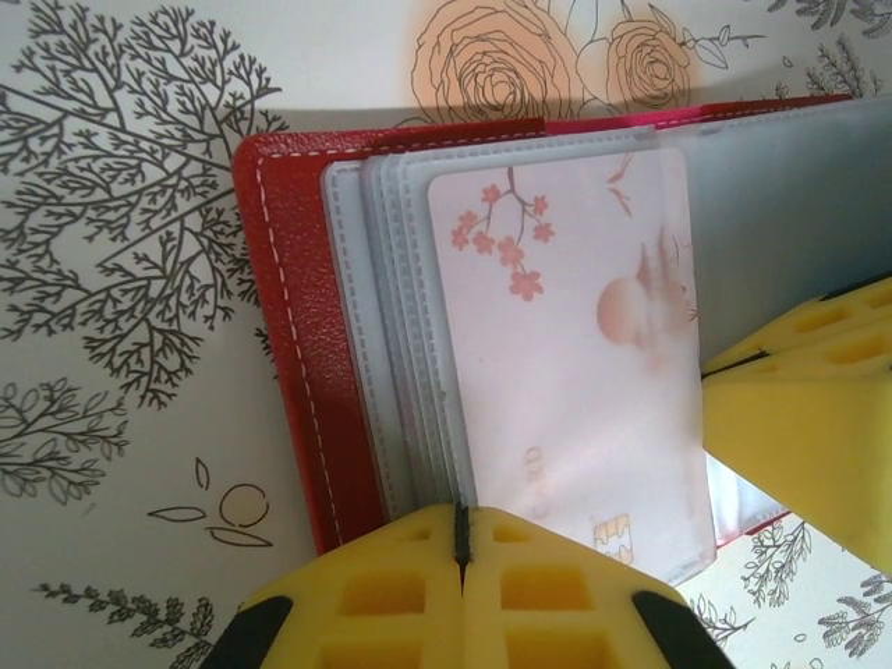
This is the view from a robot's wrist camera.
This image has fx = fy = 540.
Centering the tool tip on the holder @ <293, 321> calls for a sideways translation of 26 mm to the left.
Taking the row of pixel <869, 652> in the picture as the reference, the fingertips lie above it.
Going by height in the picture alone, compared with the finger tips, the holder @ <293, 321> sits higher.
